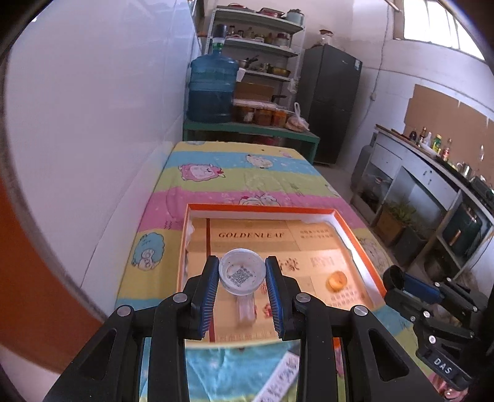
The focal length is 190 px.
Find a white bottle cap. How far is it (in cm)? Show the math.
Pixel: (242, 270)
Edge pixels: (242, 248), (242, 295)
Size in the image = 295 - 248 = 47 px
Real size ≈ 3.2 cm
Depth = focal length * real size / size in the image = 190 * 3.2 / 47 = 12.9 cm
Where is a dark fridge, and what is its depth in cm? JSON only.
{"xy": [330, 76], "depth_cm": 152.0}
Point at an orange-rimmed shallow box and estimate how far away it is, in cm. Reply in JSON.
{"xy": [316, 249], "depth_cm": 31.4}
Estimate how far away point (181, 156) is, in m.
0.565
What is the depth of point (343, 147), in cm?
218.3
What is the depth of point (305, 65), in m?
1.655
